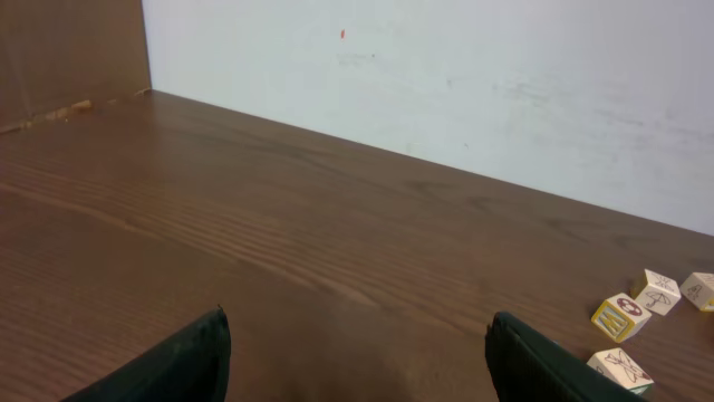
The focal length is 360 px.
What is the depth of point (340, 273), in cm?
35.3
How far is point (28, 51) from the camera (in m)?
0.471
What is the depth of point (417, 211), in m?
0.473
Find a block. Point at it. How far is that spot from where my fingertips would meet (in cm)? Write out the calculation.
Where the fingertips would meet: at (355, 330), depth ≈ 9.5 cm
Block: at (620, 317), depth ≈ 32.8 cm
Ahead = object depth - fingertip depth = 32.8 - 9.5 = 23.3 cm
Right of the fingertips ≈ 24.0 cm
Down from the fingertips ≈ 7.2 cm
Distance = √(ahead² + right² + down²) = √(23.3² + 24.0² + 7.2²) = 34.2 cm
